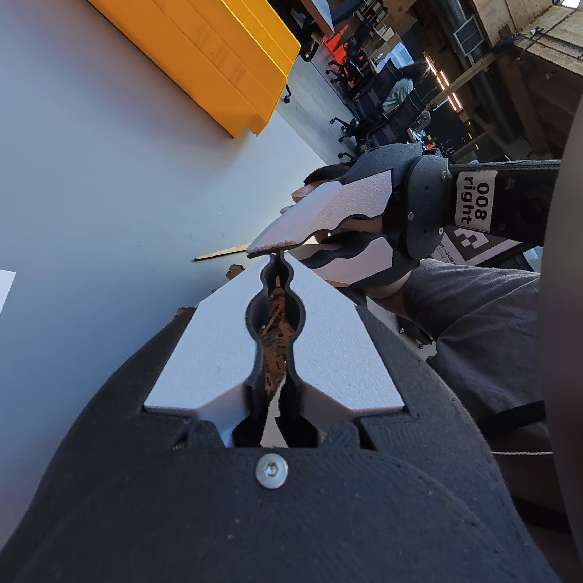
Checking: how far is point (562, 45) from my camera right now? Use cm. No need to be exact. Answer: Depth: 476 centimetres.
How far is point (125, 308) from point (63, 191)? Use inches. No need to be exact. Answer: About 4 inches, straight-line.
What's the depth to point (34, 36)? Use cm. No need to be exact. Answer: About 20 centimetres.
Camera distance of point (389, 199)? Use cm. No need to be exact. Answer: The camera is 18 centimetres from point (389, 199).
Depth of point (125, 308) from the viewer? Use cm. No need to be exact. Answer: Its depth is about 17 centimetres.
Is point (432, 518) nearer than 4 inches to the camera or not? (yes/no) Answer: yes
